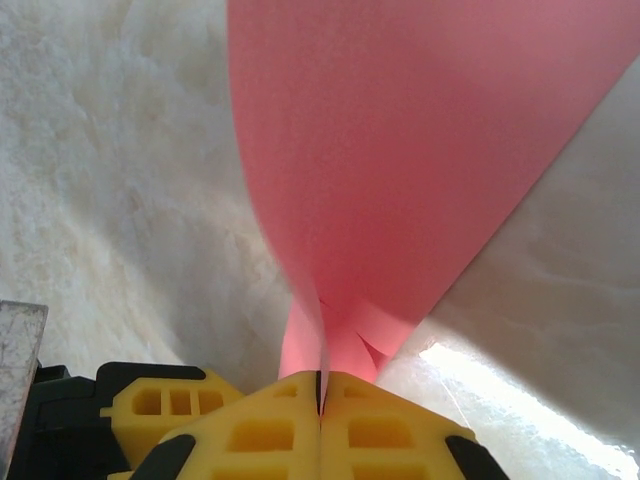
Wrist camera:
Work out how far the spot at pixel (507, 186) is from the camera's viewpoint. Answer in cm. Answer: Estimated at 9 cm.
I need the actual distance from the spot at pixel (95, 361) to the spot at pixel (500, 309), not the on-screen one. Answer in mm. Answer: That's roughly 306 mm.
